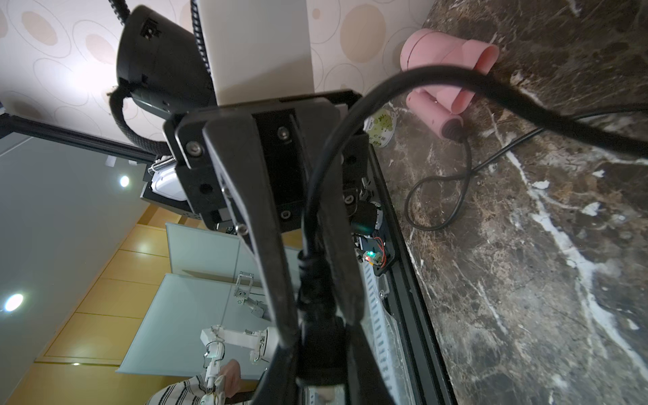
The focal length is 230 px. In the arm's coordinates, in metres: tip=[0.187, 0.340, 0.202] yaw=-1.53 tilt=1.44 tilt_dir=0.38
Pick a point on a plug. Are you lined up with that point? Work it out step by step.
Plug: at (317, 330)
Going straight down, the gripper lands at: (609, 365)
Gap right in the picture ~ 0.017 m, after correcting for the viewing angle (in raw pixels, the point is left of the landing spot)
Gap up in the picture ~ -0.005 m, after correcting for the viewing angle (in raw pixels, the point is above the landing spot)
Picture right, in the arm's axes = (cos(yaw), sin(yaw)) = (cos(-1.53), sin(-1.53)) = (0.041, -0.999)
Picture up, in the arm's axes = (-sin(yaw), cos(yaw)) = (0.999, 0.041)
Move = gap right * picture right + gap up * picture up = 0.017 * (0.041, -0.999) + (-0.005) * (0.999, 0.041) = (-0.004, -0.017) m
Target = tip + move = (0.187, 0.340) + (-0.004, -0.017) = (0.183, 0.323) m
Distance to move = sqrt((-0.004)**2 + (-0.017)**2) = 0.017 m
Lined up (within 0.02 m)? 0.017 < 0.02, so yes
